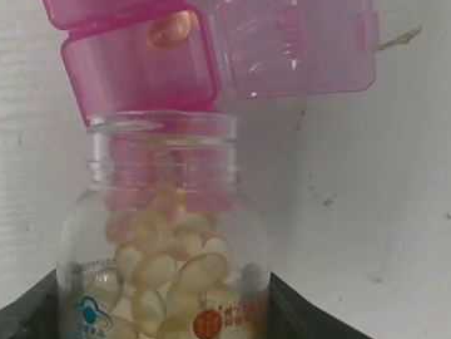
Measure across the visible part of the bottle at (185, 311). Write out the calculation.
Actual size ≈ 4.5 cm
Edges: (59, 311), (266, 311)
Apparent size = 266 - 59 = 207 px
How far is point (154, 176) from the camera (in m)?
0.102
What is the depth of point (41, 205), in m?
0.170
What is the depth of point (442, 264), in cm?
19.0
